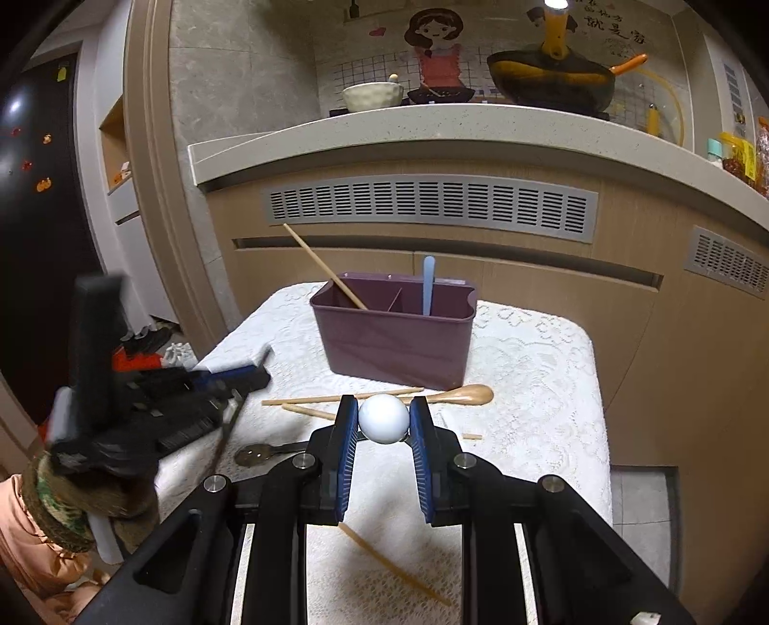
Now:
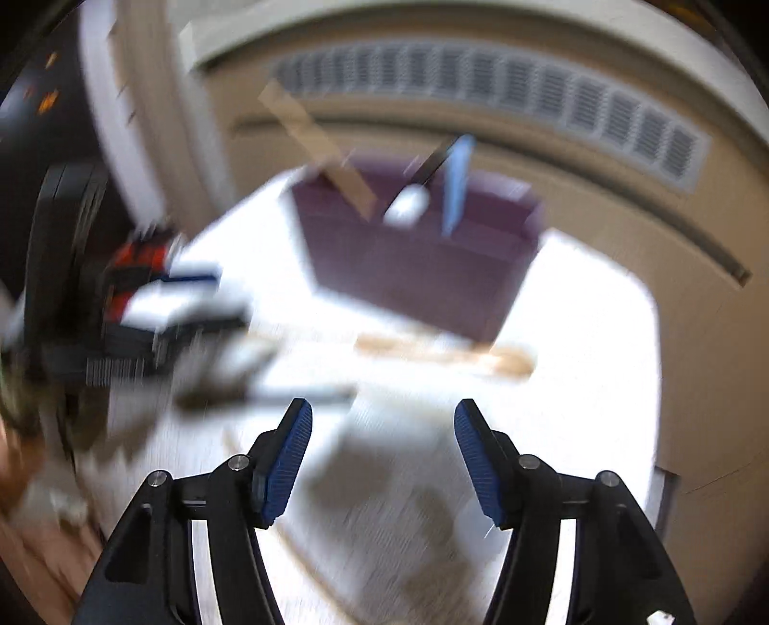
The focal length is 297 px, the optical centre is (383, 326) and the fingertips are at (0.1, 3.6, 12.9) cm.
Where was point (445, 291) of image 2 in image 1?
[421, 356]
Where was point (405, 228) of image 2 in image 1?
[389, 316]
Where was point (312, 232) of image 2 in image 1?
[325, 331]
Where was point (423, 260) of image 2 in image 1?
[403, 337]
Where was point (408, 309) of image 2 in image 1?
[398, 376]
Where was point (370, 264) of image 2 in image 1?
[367, 346]
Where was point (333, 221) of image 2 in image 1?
[340, 317]
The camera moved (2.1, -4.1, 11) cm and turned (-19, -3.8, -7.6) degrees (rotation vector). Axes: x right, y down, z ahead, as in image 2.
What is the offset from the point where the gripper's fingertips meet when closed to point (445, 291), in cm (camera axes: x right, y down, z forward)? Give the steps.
In image 1: (421, 356)
Lens distortion: too large to triangulate
Estimated depth ~ 19.4 cm
Right of the camera ~ 4.2 cm
Down from the camera ~ -2.4 cm
Offset = (right, down, depth) - fingertips = (4.2, -2.4, 19.4) - (0.1, 3.6, 12.9) = (4.1, -6.0, 6.5) cm
Between the fingers? no
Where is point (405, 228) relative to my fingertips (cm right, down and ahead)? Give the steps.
In image 1: (389, 316)
Lens distortion: too large to triangulate
Estimated depth ~ 16.9 cm
Right of the camera ~ 1.3 cm
Down from the camera ~ -5.8 cm
Offset = (right, down, depth) - fingertips = (1.3, -5.8, 16.9) - (0.1, 3.6, 12.9) = (1.2, -9.4, 4.0) cm
Between the fingers? no
